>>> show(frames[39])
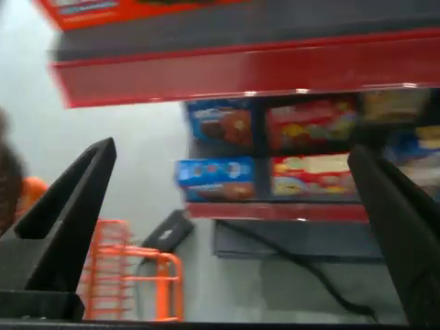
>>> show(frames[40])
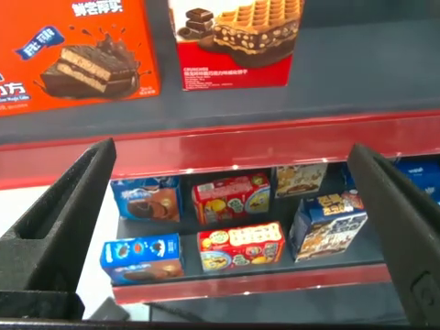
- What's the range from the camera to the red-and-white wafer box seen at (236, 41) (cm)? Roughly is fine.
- 23 cm
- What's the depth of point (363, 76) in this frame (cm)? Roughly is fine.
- 29 cm
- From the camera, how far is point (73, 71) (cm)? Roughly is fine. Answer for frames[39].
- 23 cm
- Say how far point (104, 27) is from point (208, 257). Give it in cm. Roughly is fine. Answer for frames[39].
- 90 cm
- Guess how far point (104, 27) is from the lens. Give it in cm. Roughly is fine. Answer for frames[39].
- 23 cm
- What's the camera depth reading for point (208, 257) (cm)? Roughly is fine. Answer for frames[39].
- 103 cm
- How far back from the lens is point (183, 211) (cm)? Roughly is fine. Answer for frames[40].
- 66 cm
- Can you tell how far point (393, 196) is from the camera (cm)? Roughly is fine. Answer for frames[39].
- 10 cm
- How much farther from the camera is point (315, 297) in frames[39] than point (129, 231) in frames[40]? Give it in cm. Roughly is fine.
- 28 cm
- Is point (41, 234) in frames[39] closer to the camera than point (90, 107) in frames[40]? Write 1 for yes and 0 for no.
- 1
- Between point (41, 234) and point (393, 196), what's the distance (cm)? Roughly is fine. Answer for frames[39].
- 11 cm
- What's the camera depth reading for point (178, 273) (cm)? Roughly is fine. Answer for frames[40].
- 57 cm
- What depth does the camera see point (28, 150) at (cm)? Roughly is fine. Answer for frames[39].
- 139 cm
